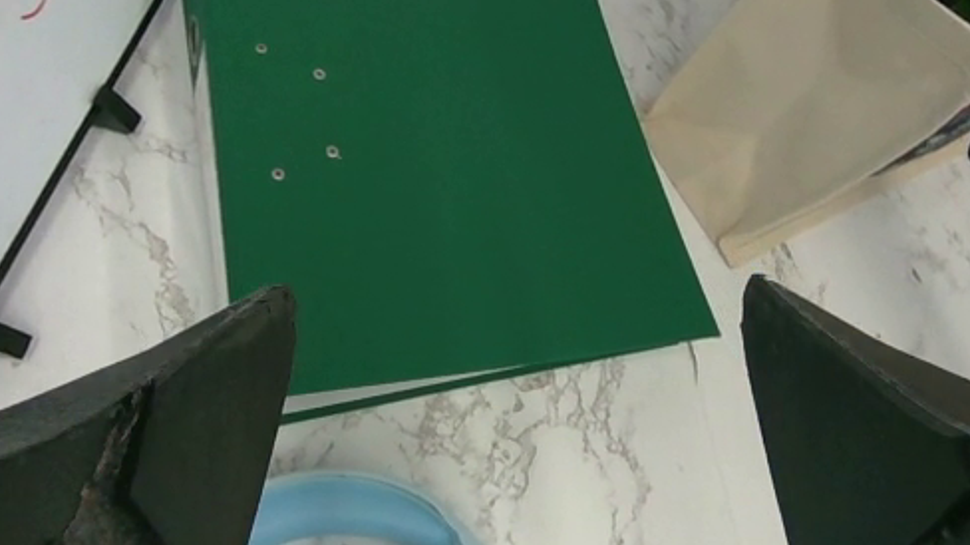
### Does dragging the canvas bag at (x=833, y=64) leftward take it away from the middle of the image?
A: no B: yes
A

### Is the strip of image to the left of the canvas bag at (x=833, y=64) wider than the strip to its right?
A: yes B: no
A

